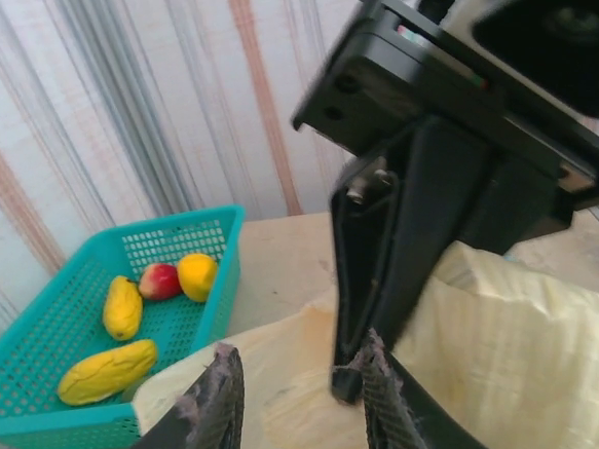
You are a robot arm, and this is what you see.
Of the surface at <509, 435> and the surface at <331, 209>, the shallower in depth is the surface at <509, 435>.
From the lens, the surface at <15, 434> is about 0.335 m away.
The camera's distance to the surface at <323, 314> is greater than its distance to the surface at <519, 176> by 0.045 m.
Ranking the surface at <525, 413> and the surface at <73, 426> by depth, the farther comes out as the surface at <73, 426>.
